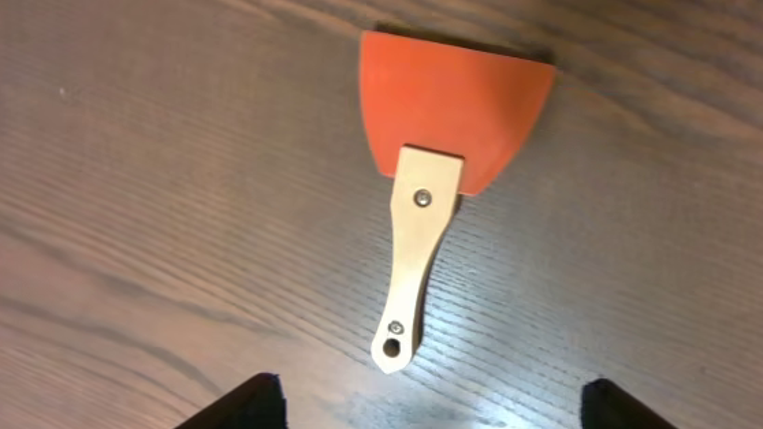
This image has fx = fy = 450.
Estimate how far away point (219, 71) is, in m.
0.264
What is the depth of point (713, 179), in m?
0.219
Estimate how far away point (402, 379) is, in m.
0.276
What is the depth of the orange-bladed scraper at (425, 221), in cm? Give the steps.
Actual span ≈ 17.7 cm
Opposite edges: (398, 369), (459, 47)
Span in the image = sqrt((459 - 398)^2 + (369 - 47)^2) = 328 px
Depth = focal length * actual span / span in the image = 450 * 17.7 / 328 = 24.3 cm
